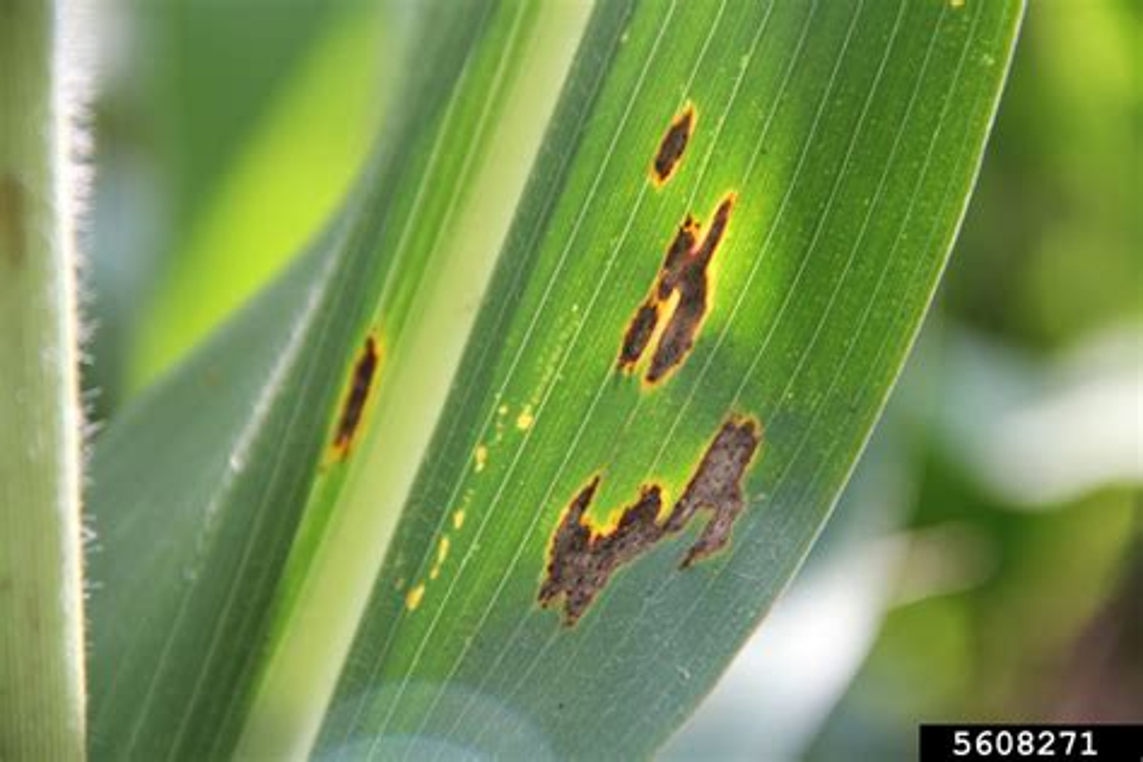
The brown lesion at pixel column 645, row 522 and the point at column 719, row 538 are 0.3 inches apart.
In camera coordinates, the brown lesion at pixel column 645, row 522 has a depth of 10.1 inches.
The vector from the point at column 705, row 114 to the point at column 746, row 512 has a length of 1.4 inches.
The camera is separated from the point at column 705, row 114 by 9.8 inches.
The distance from the camera to the point at column 746, row 512 comes out to 10.0 inches.
The distance from the camera to the point at column 459, row 177 is 10.6 inches.
The point at column 719, row 538 appears at a camera distance of 10.0 inches.
